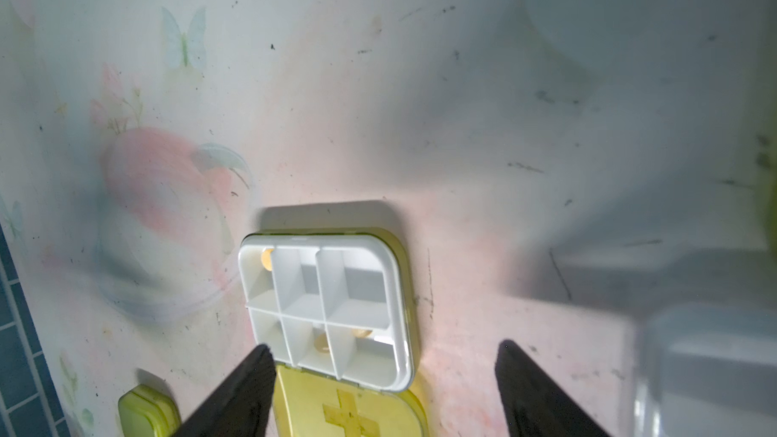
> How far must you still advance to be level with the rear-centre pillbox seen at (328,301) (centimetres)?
3.9
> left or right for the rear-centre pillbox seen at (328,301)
left
